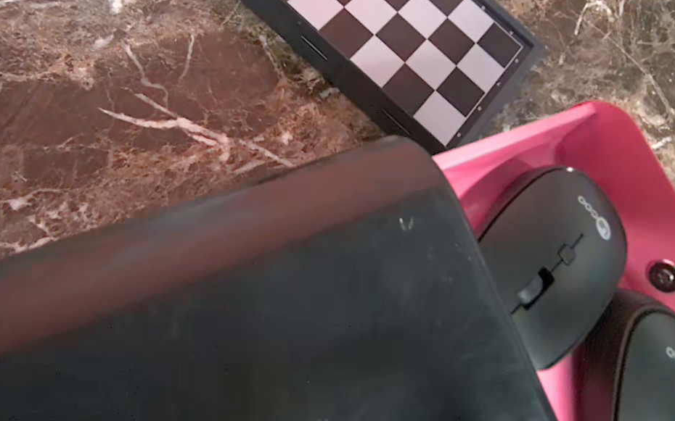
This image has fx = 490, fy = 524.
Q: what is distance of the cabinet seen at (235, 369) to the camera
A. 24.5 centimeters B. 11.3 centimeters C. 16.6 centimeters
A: B
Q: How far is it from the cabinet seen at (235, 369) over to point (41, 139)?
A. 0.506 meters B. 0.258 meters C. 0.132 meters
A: B
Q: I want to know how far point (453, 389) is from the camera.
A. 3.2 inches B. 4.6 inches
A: B
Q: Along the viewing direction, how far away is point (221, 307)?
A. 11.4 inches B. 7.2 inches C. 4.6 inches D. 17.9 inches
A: C
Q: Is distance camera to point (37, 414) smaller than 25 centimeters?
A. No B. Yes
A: B
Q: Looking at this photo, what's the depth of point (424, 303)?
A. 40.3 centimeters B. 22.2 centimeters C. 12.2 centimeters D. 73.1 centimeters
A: C
